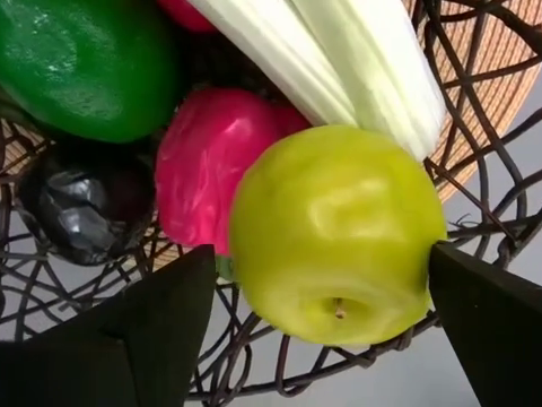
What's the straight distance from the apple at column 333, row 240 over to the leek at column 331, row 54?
About 2.3 in.
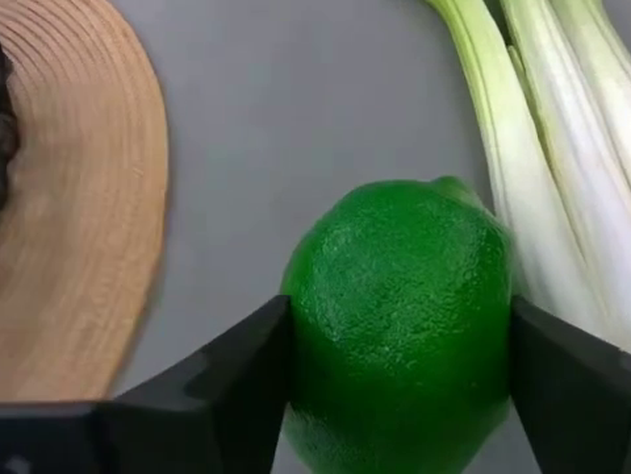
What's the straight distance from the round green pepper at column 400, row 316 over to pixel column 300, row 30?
About 6.7 in.
